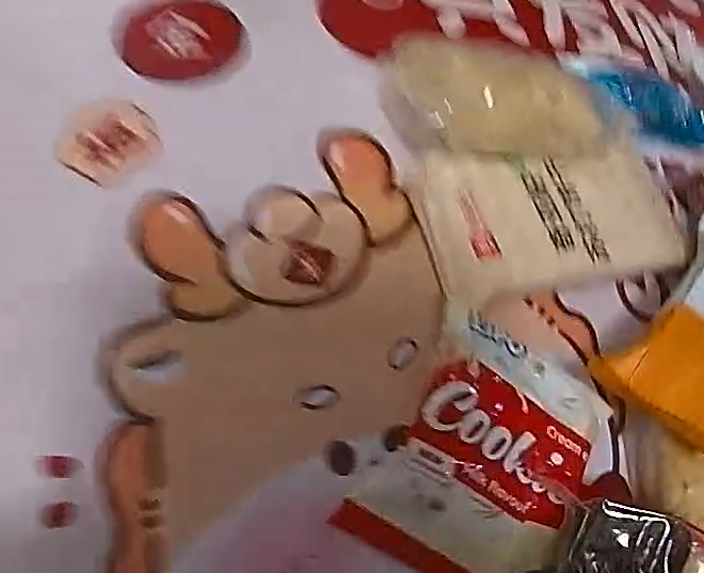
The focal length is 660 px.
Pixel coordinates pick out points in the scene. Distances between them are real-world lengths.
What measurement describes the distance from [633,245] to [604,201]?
0.021 m

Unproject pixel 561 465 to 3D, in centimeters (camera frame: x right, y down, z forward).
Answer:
(6.5, 5.1, 18.6)

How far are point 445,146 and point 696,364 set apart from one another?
112 millimetres

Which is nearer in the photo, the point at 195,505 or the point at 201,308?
the point at 195,505

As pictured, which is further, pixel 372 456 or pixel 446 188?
pixel 446 188

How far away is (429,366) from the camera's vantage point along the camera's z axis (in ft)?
0.686

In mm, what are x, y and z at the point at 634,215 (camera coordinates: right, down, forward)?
(115, -32, 249)

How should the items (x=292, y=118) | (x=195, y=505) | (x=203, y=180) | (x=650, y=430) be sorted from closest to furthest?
1. (x=195, y=505)
2. (x=650, y=430)
3. (x=203, y=180)
4. (x=292, y=118)

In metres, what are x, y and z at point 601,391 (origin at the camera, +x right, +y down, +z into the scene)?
(0.090, 0.034, 0.222)

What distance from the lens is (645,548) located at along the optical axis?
0.529 feet

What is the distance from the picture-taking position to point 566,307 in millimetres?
234

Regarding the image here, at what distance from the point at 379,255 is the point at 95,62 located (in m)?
0.142

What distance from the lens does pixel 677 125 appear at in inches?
11.45

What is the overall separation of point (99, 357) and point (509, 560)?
135mm

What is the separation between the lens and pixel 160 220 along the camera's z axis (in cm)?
21.4

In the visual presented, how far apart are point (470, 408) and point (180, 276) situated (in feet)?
0.324

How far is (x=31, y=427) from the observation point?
17.0 centimetres

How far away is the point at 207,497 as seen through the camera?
0.566 feet

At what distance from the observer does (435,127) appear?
230mm

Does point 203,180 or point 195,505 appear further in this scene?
point 203,180

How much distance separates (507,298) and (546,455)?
57mm

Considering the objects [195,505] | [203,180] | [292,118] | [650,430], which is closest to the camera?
[195,505]

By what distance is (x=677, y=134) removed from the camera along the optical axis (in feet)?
0.966
